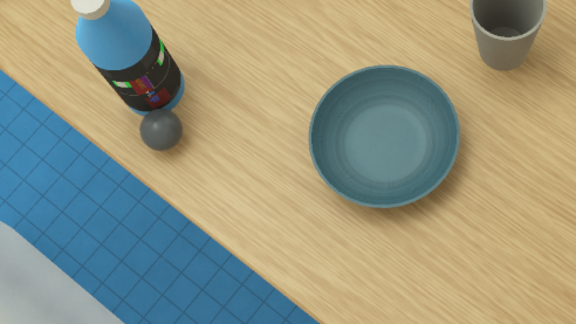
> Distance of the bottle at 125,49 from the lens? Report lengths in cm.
Roughly 94.1 centimeters.
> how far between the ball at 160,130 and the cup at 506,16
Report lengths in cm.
Roughly 36.2 centimeters.
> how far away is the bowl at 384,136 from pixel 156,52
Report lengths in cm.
Roughly 23.7 centimeters.
